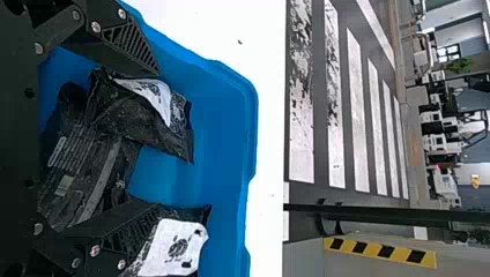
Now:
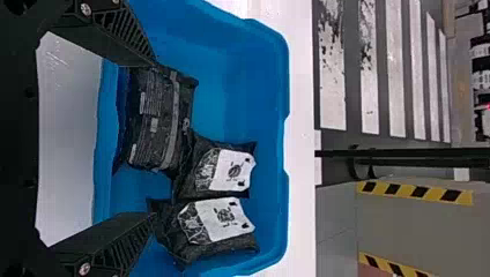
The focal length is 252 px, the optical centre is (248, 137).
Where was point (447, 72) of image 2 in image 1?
[402, 133]
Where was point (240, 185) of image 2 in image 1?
[185, 266]
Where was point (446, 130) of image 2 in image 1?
[404, 187]
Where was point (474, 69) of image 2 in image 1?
[423, 132]
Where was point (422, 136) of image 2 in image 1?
[384, 192]
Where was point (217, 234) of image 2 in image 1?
out of view
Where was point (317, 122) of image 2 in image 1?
[286, 174]
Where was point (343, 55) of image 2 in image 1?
[312, 111]
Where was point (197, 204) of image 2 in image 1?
out of view
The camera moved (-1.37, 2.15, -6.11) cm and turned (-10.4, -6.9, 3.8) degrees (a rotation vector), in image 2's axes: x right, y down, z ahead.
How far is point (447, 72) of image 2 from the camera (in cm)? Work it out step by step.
Same point in image 1: (402, 133)
Lens distortion: small
With the camera's turn undone = (402, 133) rotated by (10.4, 6.9, -3.8) degrees = (450, 72)
Disparity in x = 450 − 447 = 3 px, too small to triangulate
Depth by eye ≈ 529.2 cm
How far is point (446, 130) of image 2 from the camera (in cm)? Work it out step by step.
Same point in image 1: (404, 187)
Lens distortion: small
With the camera's turn undone = (404, 187) rotated by (10.4, 6.9, -3.8) degrees = (448, 131)
Disparity in x = 448 − 446 = 2 px, too small to triangulate
Depth by eye ≈ 496.7 cm
